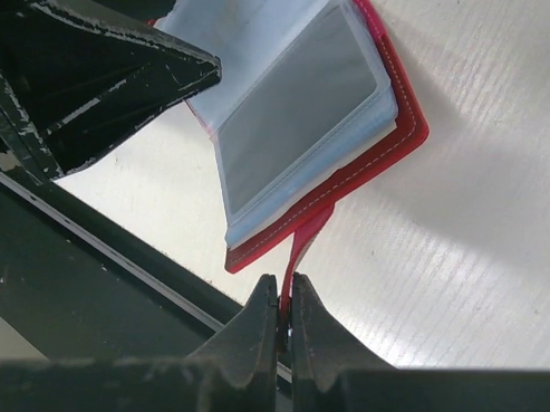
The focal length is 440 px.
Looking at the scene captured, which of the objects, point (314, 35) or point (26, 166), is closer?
point (26, 166)

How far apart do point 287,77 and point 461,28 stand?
72 millimetres

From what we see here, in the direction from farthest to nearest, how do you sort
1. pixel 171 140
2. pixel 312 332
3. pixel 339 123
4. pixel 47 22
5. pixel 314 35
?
pixel 171 140 → pixel 314 35 → pixel 339 123 → pixel 47 22 → pixel 312 332

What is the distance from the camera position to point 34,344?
15.22 inches

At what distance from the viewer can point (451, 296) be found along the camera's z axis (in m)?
0.19

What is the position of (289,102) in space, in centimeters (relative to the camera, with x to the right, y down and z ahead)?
(0.6, -4.4, 18.7)

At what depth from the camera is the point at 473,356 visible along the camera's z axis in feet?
0.63

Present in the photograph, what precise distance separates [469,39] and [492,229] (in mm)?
76

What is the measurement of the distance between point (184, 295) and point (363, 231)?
0.13 meters

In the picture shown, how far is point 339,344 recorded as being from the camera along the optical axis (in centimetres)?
8.4

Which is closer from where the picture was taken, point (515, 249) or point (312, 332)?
point (312, 332)

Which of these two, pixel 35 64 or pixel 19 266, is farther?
pixel 19 266

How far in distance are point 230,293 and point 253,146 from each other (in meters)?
0.10

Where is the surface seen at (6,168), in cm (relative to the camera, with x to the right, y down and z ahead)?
(-9.8, -1.4, 16.3)

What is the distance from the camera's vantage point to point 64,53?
0.14m

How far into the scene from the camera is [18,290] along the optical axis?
0.38m

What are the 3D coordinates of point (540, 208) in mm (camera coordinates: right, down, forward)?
(105, 1, 167)

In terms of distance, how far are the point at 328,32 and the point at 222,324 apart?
0.592ft

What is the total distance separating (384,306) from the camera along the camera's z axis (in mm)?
211

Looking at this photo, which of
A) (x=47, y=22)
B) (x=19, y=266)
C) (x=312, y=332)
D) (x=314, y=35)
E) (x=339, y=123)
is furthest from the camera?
(x=19, y=266)

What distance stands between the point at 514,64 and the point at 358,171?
0.07 m

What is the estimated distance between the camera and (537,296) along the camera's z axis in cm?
17.4

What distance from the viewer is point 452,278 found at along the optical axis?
0.626ft
